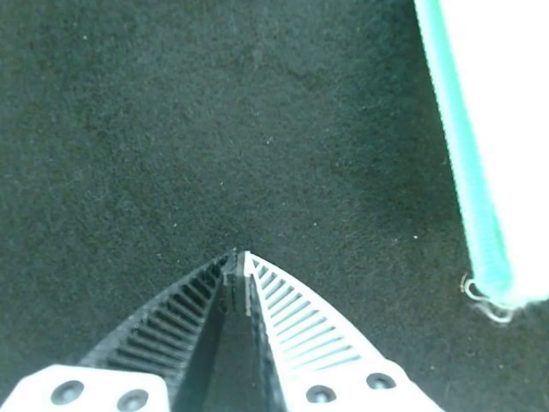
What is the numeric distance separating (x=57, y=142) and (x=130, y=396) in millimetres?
132

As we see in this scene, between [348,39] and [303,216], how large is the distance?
76mm

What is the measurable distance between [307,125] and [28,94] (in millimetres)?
121

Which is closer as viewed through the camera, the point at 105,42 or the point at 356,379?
the point at 356,379

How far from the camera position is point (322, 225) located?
0.164m

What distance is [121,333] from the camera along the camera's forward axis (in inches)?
3.61

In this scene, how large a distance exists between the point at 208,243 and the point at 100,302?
0.050 m

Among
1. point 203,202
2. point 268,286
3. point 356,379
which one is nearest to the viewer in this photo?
point 356,379

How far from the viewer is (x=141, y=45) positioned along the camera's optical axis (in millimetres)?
167

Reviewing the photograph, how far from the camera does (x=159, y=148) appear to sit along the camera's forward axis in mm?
167

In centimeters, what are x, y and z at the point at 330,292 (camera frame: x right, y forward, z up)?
(2.6, 15.5, -3.6)

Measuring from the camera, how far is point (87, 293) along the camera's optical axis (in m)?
0.160

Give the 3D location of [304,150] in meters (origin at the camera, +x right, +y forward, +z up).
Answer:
(0.017, 0.164, 0.021)

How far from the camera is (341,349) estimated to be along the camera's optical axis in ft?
0.296

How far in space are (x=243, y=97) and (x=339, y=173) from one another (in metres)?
0.052

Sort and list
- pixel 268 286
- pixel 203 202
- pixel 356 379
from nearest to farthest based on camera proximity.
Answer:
pixel 356 379, pixel 268 286, pixel 203 202

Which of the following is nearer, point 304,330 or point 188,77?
point 304,330

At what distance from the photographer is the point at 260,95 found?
0.542ft

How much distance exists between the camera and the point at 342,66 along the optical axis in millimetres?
163

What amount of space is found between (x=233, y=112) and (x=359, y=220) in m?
0.070

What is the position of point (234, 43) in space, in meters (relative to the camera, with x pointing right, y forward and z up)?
(-0.013, 0.165, 0.066)

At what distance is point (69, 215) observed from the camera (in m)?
0.170

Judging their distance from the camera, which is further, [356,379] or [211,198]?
[211,198]
